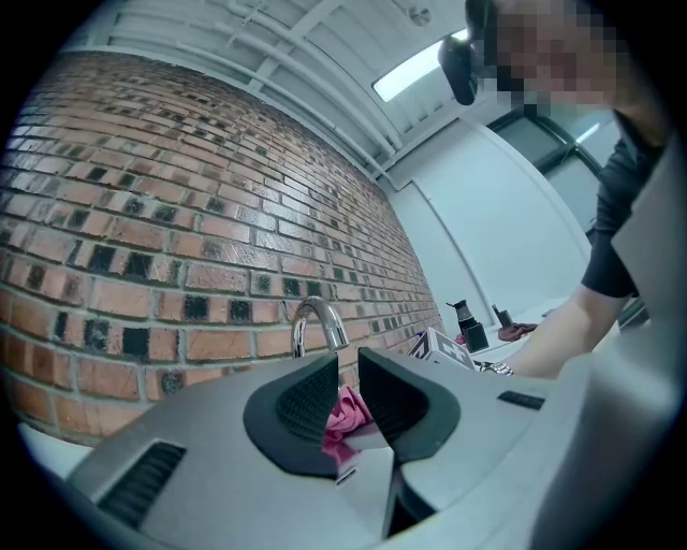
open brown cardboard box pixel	Not in the image
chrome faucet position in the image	x=331, y=322
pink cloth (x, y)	x=346, y=418
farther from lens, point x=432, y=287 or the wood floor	Wood floor not visible
